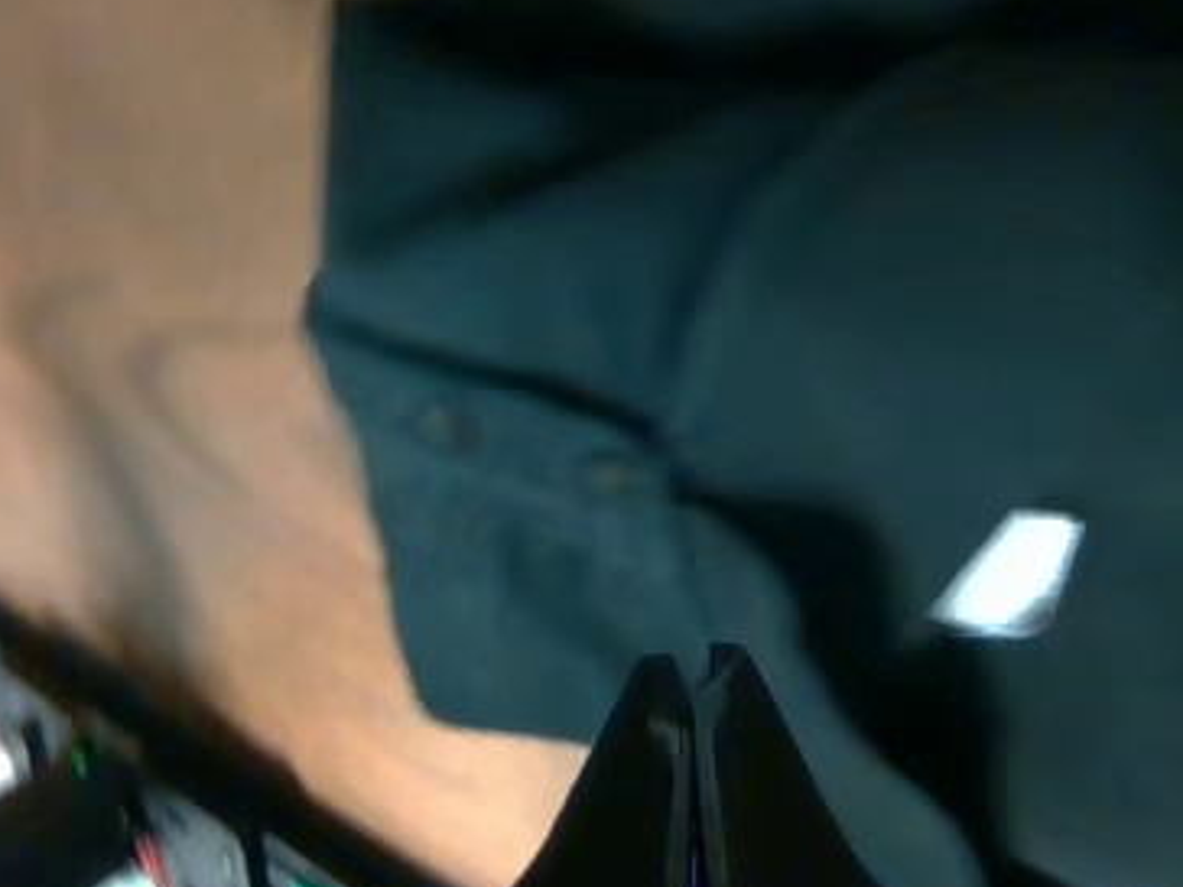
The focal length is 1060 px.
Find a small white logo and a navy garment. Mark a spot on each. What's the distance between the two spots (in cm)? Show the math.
Small white logo: at (996, 605), depth ≈ 19.9 cm
Navy garment: at (872, 238), depth ≈ 18.4 cm
Offset across the image ≈ 7.3 cm
Depth offset = 19.9 - 18.4 = 1.5 cm
Straight-line distance = sqrt(offset across the image^2 + depth offset^2) = sqrt(7.3^2 + 1.5^2) = 7.5 cm
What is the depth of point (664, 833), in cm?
6.5
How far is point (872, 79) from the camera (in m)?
0.193
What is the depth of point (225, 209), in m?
0.339
